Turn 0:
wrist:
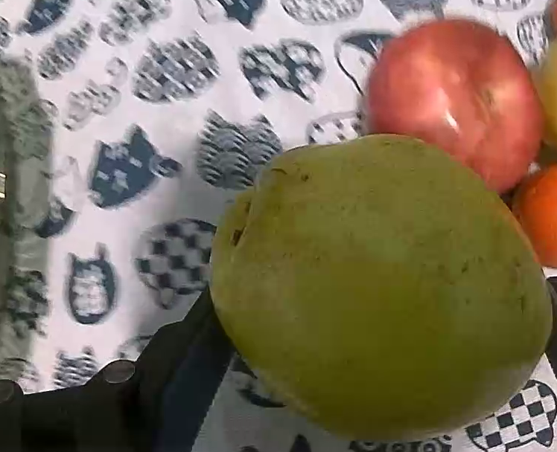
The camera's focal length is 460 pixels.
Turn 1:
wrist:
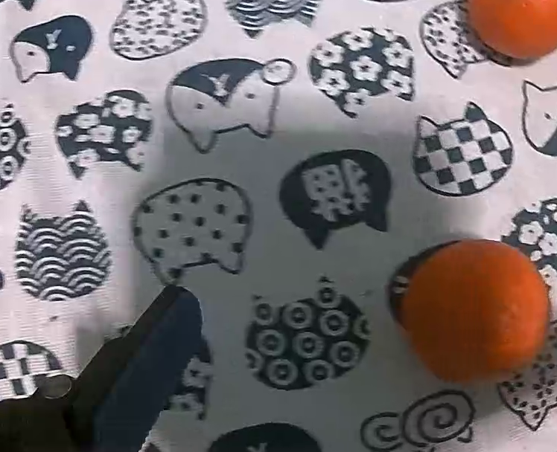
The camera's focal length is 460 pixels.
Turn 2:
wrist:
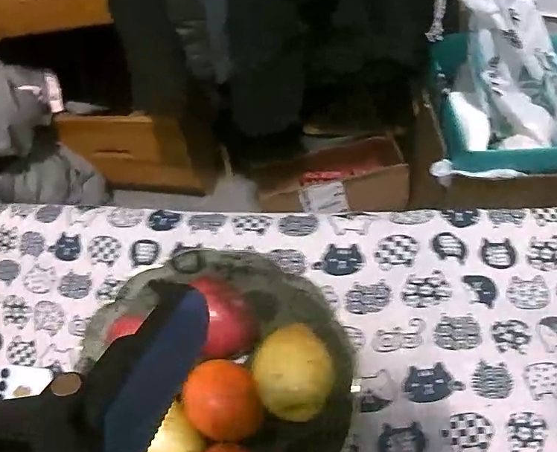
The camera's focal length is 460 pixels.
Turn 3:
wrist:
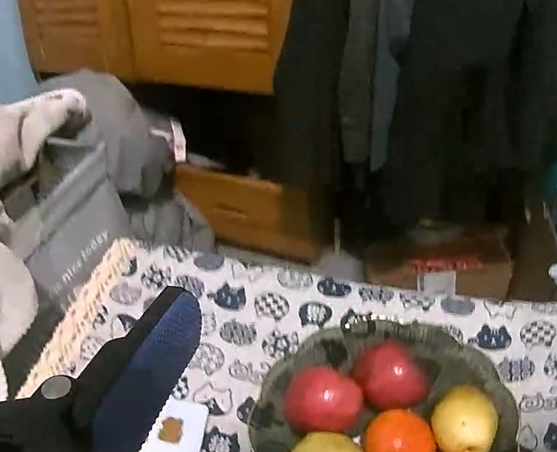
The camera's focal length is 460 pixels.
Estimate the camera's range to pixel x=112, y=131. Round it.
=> 31 inches
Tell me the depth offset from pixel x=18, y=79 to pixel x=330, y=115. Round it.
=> -13 inches
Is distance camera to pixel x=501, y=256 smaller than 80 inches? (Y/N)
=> Y
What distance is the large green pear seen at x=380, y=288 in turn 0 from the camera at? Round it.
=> 3 inches
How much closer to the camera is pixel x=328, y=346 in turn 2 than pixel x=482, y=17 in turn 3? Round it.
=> 6 inches
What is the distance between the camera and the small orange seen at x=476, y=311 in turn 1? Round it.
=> 4 inches
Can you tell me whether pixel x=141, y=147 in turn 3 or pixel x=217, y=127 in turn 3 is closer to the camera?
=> pixel x=141, y=147 in turn 3
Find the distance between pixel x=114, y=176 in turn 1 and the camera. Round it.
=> 6 inches
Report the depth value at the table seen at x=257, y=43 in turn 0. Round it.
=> 8 inches
